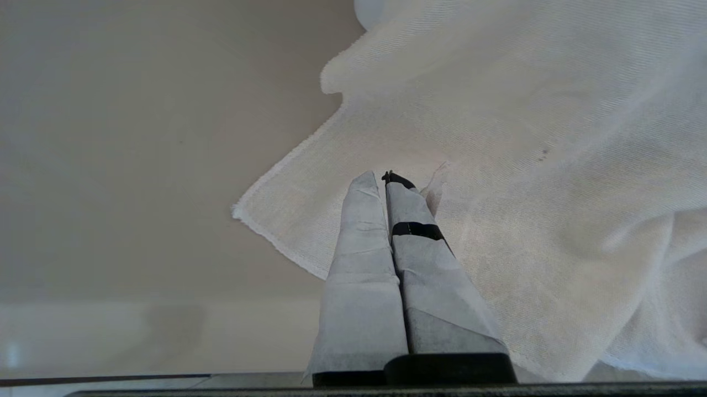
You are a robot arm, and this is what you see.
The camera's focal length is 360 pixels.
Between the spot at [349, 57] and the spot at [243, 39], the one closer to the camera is the spot at [349, 57].
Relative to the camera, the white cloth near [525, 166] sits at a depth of 7.1 in.
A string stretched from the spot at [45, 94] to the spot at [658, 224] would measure 16.4 in.
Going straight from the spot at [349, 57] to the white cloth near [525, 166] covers 4.4 in.
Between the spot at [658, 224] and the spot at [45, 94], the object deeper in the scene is the spot at [45, 94].
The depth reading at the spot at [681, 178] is 6.8 in.
